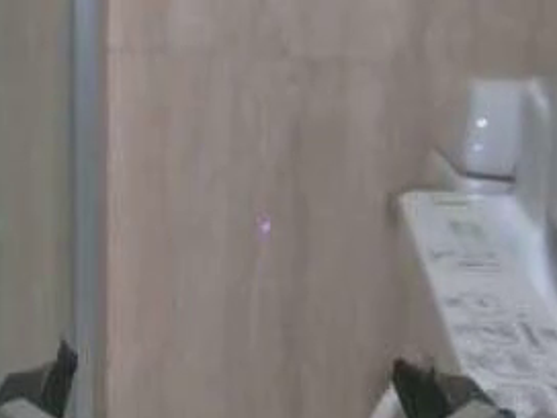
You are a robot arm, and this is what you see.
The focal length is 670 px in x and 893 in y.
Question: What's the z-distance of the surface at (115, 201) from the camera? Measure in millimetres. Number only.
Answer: 703

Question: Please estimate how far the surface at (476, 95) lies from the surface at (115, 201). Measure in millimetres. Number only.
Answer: 370

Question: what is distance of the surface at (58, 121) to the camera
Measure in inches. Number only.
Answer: 24.9

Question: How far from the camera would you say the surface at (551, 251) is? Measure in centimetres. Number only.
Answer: 46.2

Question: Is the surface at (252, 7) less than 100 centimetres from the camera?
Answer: yes

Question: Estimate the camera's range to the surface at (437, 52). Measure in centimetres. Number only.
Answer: 70.2

